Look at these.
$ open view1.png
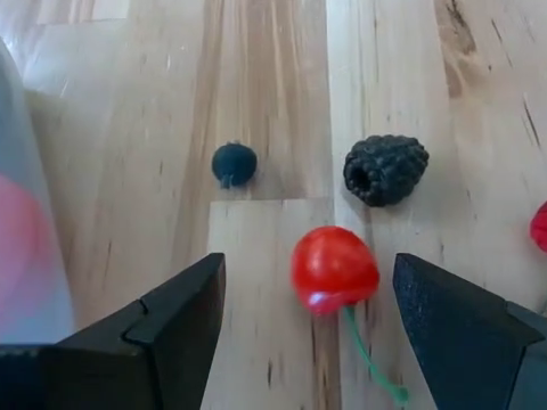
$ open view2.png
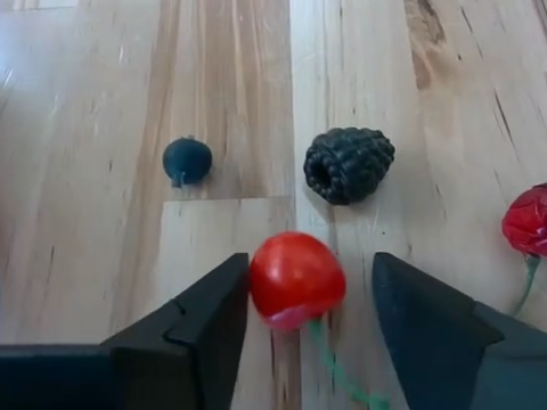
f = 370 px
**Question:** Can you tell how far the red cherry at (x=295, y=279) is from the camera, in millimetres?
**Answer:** 94 millimeters.

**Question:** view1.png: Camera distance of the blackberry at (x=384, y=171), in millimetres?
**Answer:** 107 millimeters.

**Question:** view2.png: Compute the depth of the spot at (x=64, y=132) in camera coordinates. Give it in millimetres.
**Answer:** 137 millimeters.

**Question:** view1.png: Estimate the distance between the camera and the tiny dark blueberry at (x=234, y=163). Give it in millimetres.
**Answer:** 125 millimeters.

